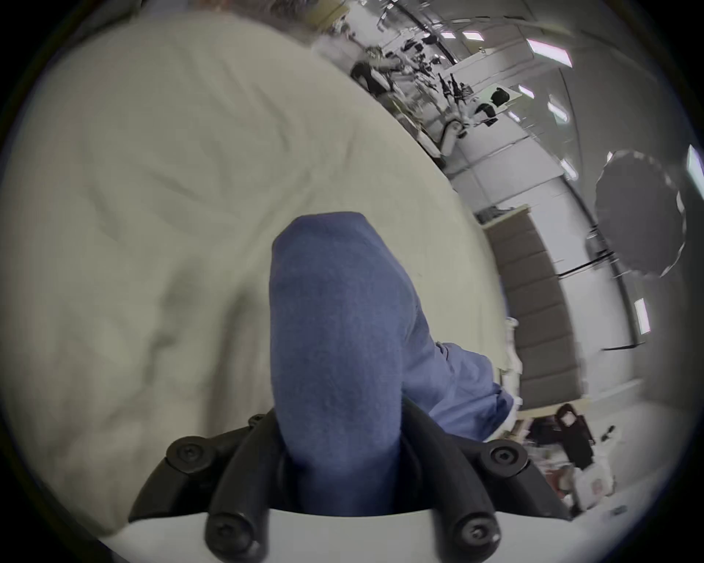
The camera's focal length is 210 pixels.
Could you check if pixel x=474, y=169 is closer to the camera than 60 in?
No.
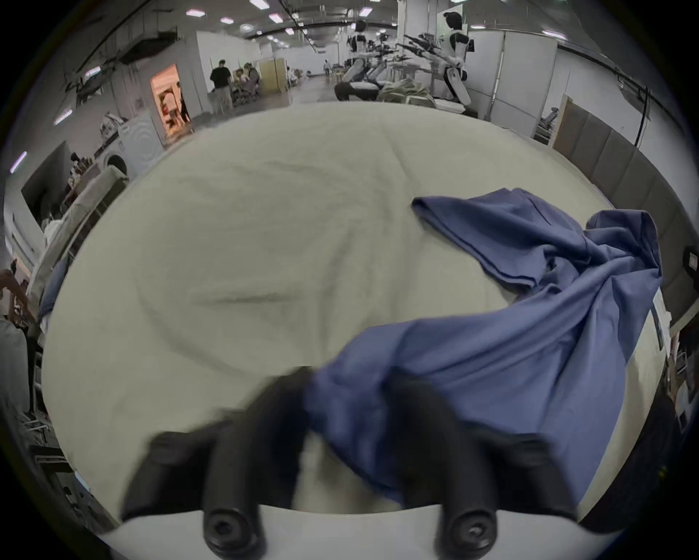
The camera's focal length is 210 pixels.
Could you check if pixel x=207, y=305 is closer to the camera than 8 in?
Yes.
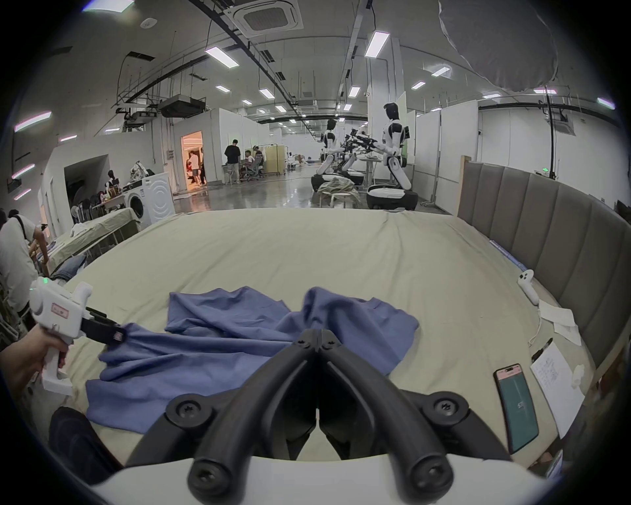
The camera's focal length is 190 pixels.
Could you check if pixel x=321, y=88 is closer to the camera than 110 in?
No.
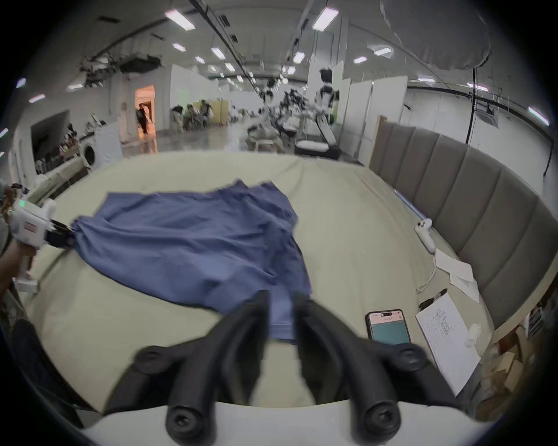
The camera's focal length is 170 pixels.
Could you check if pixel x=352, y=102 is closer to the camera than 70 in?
No.
